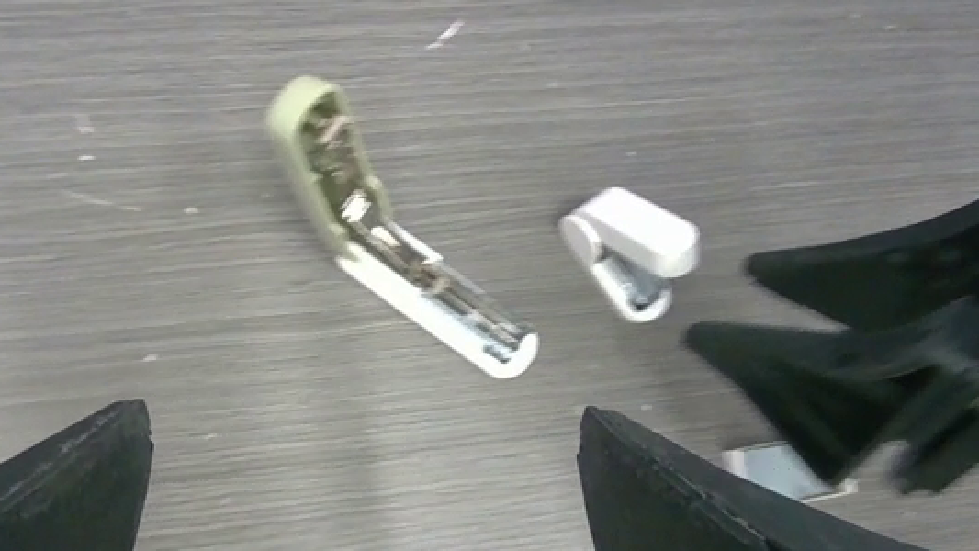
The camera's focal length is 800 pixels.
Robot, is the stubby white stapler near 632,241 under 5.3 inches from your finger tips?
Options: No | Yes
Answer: No
